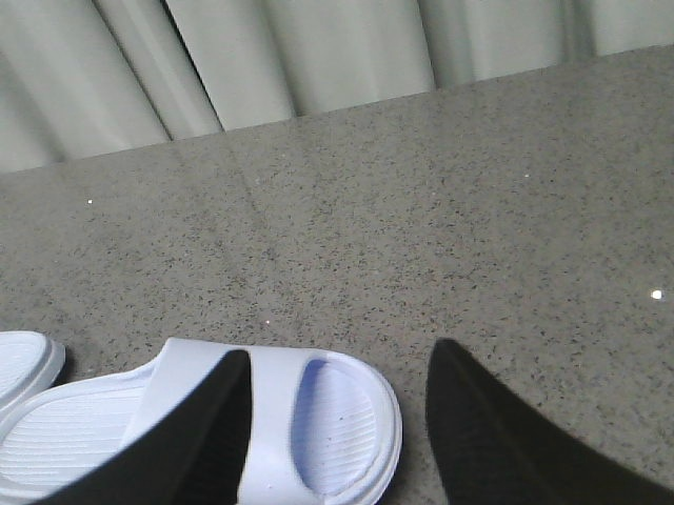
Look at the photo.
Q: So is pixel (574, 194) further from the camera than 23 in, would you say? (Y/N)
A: N.
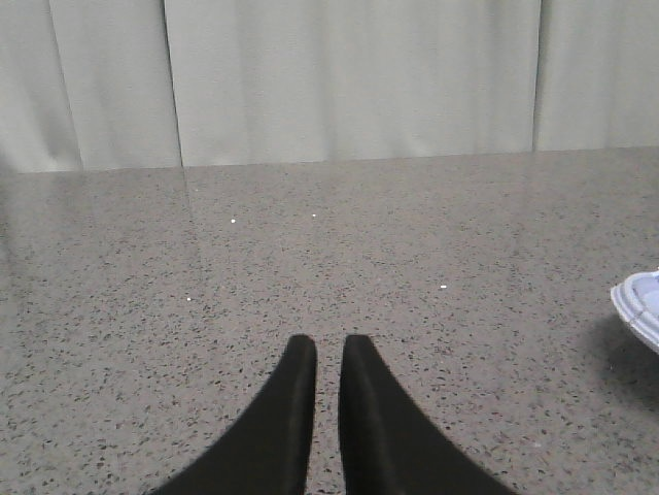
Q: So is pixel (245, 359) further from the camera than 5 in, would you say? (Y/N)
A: Y.
